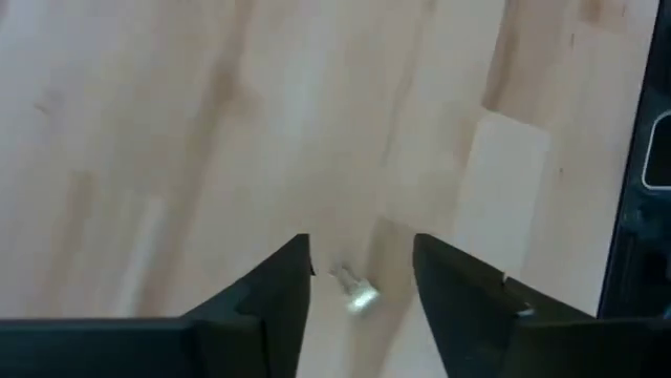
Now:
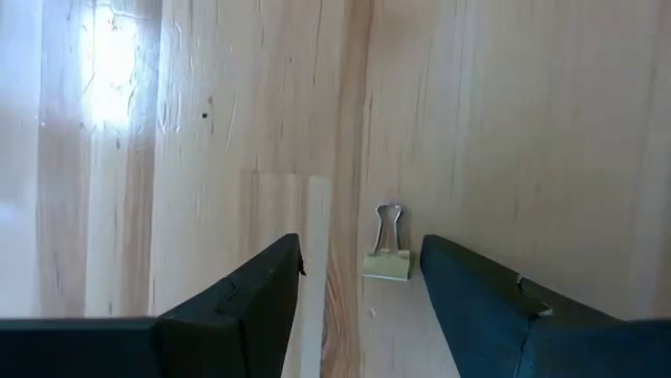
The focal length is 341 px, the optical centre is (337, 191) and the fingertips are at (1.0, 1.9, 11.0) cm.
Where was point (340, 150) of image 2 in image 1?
[180, 180]
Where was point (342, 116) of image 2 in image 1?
[189, 154]
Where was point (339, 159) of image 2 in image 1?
[178, 186]
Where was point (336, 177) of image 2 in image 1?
[171, 200]
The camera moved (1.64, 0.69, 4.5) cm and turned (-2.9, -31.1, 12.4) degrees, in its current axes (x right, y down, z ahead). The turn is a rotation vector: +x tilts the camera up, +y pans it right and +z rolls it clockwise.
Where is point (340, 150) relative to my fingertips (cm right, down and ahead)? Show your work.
Same point in image 1: (180, 180)
Lens distortion: small
Without the rotation = (180, 180) rotated by (2.9, 31.1, -12.4) degrees = (373, 176)
Disparity in x = 373 - 340 = 33 px
Pixels from centre = 373 - 337 = 36 px
Depth = (focal length × move right - pixels from centre × move ahead) / disparity = (341 × 1.64 - 36 × 4.5) / 33 = (559.24 - 162) / 33 = 397.24 / 33 = 12.0 cm
Right of the camera = (x - centre x) × depth / focal length = (340 - 337) × 12.0 / 341 = 0.1 cm
Down from the camera = (y - centre y) × depth / focal length = (150 - 191) × 12.0 / 341 = -1.4 cm
From the fingertips = (right, down, depth) - fingertips = (0.1, -1.4, 12.0) - (1.0, 1.9, 11.0) = (-0.9, -3.3, 1.0) cm
Would closing now pinch that exact spot? no
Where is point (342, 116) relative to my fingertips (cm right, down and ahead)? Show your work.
Same point in image 1: (189, 154)
Lens distortion: small
Without the rotation = (189, 154) rotated by (2.9, 31.1, -12.4) degrees = (375, 151)
Disparity in y = 151 - 116 = 35 px
Pixels from centre = 151 - 191 = -40 px
Depth = (focal length × move down - pixels from centre × move ahead) / disparity = (341 × 0.69 - (-40) × 4.5) / 35 = (235.29 - (-180)) / 35 = 415.29 / 35 = 11.9 cm
Right of the camera = (x - centre x) × depth / focal length = (342 - 337) × 11.9 / 341 = 0.2 cm
Down from the camera = (y - centre y) × depth / focal length = (116 - 191) × 11.9 / 341 = -2.6 cm
From the fingertips = (right, down, depth) - fingertips = (0.2, -2.6, 11.9) - (1.0, 1.9, 11.0) = (-0.8, -4.5, 0.9) cm
Would closing now pinch that exact spot? no
